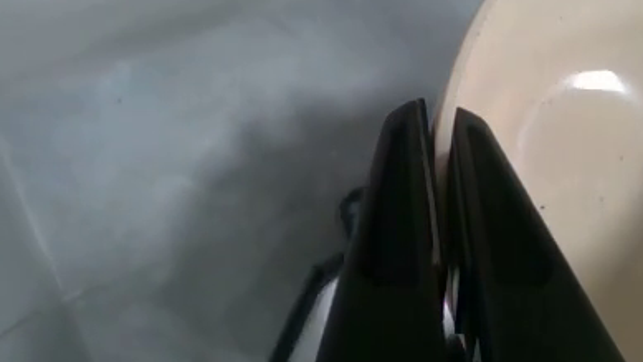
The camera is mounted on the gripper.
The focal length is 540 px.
**depth of the surface at (268, 42)
In cm, please.**
63.7 centimetres.

**Straight-line distance, the surface at (361, 33) to the surface at (93, 91), in cm?**
30.9 centimetres.

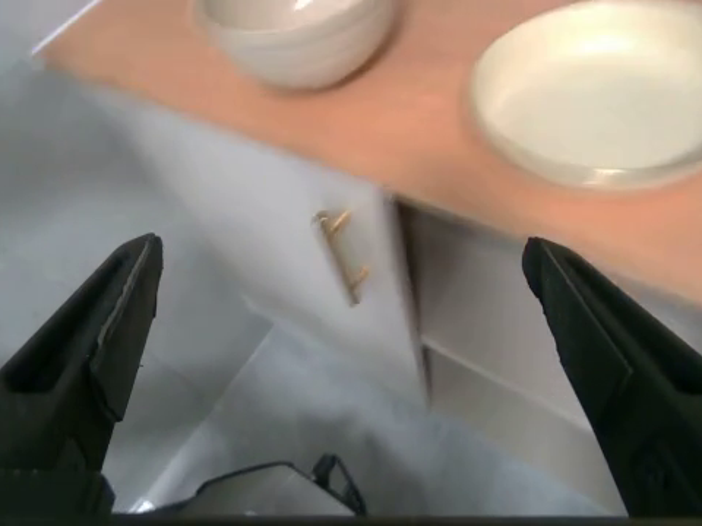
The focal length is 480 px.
**depth of the surface at (146, 424)
In cm, please.**
91.1 centimetres.

**Straight-line distance, the surface at (436, 119) to the surface at (316, 82), in cm?**
8.3 centimetres.

